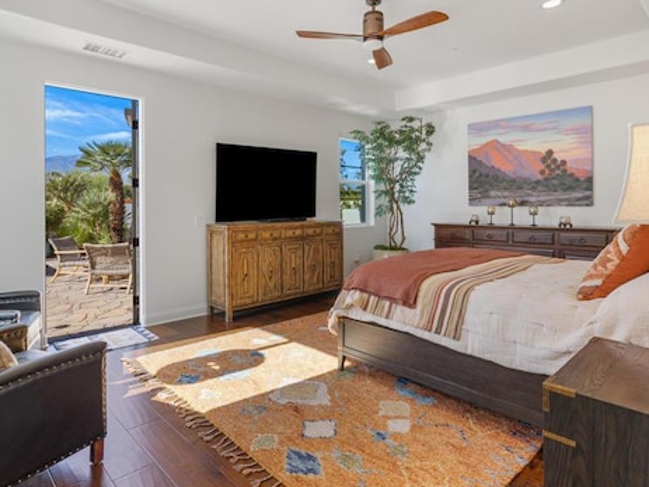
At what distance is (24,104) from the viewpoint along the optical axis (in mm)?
3371

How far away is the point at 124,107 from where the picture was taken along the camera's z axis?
252 inches

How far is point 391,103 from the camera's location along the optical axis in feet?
19.8

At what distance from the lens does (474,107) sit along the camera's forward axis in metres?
6.00

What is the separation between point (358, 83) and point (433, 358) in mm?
4032

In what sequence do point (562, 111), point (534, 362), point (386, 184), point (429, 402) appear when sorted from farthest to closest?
point (386, 184)
point (562, 111)
point (429, 402)
point (534, 362)

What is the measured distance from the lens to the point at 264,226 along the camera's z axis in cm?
470

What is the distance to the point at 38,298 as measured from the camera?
9.94 feet

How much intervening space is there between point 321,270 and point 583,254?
2927mm

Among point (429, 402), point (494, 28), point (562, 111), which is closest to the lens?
point (429, 402)

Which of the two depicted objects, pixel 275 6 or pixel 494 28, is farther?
pixel 494 28

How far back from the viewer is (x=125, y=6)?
328cm

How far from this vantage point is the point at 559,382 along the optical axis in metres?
1.33

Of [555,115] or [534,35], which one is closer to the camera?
[534,35]

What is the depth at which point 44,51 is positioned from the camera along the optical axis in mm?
3460

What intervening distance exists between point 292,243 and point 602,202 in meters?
3.59

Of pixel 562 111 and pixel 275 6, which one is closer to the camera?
pixel 275 6

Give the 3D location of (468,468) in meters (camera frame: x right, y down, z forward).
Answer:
(0.66, 1.04, 2.09)

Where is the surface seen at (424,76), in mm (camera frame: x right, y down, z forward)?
(1244, -2118, 5408)

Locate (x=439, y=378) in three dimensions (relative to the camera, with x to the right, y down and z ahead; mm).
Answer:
(674, 796, 2637)

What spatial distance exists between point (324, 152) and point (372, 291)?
3508mm

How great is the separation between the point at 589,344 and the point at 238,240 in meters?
3.43

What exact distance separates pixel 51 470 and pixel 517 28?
15.7ft
